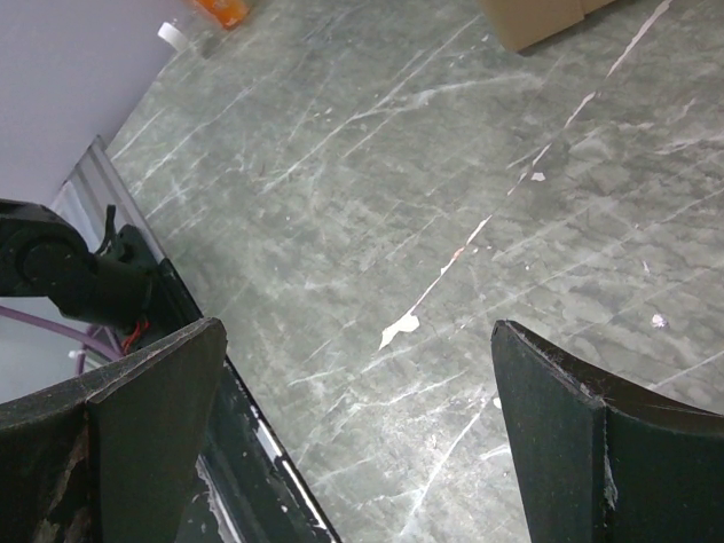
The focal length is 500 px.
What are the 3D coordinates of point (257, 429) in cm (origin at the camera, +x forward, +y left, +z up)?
(37.6, 7.8, -11.8)

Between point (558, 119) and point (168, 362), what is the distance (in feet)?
0.953

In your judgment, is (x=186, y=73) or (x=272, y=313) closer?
(x=272, y=313)

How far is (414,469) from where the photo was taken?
0.301 m

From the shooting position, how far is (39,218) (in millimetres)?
396

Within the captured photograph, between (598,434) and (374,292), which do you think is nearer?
(598,434)

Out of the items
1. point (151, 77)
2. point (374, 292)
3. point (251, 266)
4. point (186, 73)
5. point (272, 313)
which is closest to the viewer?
point (374, 292)

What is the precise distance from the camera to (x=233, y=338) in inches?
16.56

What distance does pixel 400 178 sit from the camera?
0.372 metres

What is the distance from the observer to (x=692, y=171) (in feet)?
0.861

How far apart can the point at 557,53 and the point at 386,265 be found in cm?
18.5

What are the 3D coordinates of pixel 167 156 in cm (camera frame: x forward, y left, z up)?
(56.4, 21.8, 13.0)

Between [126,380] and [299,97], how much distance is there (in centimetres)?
41.5

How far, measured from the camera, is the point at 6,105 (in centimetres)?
59.2

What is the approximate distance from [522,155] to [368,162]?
0.125 meters

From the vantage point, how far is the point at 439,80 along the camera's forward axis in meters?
0.379

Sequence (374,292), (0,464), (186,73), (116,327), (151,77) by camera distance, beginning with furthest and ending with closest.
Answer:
(151,77)
(186,73)
(116,327)
(374,292)
(0,464)

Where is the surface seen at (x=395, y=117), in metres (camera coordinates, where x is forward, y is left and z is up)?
(0.392, -0.027, 0.122)

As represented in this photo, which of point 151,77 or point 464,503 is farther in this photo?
point 151,77

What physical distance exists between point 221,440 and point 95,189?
403 millimetres

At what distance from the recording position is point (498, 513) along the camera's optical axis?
26.7 cm

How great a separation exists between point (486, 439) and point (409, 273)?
0.119 metres

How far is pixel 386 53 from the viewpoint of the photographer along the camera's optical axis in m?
0.420
